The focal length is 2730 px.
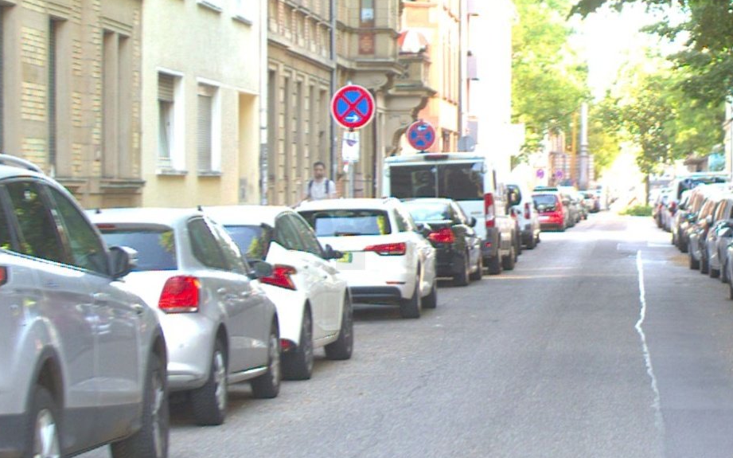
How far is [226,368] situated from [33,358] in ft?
20.5

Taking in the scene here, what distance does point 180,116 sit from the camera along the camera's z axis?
3882cm

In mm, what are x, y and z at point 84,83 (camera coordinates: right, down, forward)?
(-3482, -1790, 33745)

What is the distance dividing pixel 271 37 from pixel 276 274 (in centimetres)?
2852

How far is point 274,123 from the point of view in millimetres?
49710

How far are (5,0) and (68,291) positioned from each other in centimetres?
1736

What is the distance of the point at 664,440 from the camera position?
16746mm

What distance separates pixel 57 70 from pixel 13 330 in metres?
20.5

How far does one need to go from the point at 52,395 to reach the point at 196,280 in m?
6.41

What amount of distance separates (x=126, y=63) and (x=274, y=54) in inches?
525

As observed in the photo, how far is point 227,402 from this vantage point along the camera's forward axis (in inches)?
703

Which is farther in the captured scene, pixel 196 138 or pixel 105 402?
pixel 196 138

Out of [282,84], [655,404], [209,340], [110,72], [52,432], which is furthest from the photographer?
[282,84]

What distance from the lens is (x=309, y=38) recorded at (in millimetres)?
52900

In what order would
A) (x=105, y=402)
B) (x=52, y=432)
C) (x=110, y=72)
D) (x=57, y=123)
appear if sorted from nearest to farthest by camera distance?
(x=52, y=432), (x=105, y=402), (x=57, y=123), (x=110, y=72)

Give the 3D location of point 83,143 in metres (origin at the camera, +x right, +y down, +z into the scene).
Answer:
(-3.50, -1.04, 33.73)

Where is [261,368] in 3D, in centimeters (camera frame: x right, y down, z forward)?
(-72, 95, 1868)

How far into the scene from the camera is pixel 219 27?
42.3 metres

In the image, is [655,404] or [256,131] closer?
[655,404]

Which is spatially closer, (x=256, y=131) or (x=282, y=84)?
(x=256, y=131)

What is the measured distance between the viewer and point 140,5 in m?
36.0

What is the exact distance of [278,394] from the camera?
20652mm

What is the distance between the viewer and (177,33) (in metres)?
38.8
